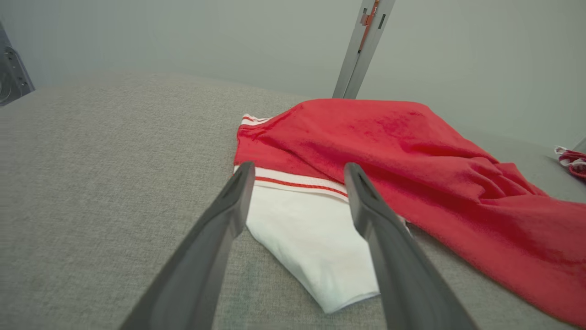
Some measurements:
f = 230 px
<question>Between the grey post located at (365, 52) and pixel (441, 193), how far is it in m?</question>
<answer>0.542 metres</answer>
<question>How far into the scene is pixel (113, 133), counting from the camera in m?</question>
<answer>0.219 metres</answer>
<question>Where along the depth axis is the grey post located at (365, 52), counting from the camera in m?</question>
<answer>0.619 metres</answer>
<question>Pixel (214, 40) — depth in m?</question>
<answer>0.598 metres</answer>
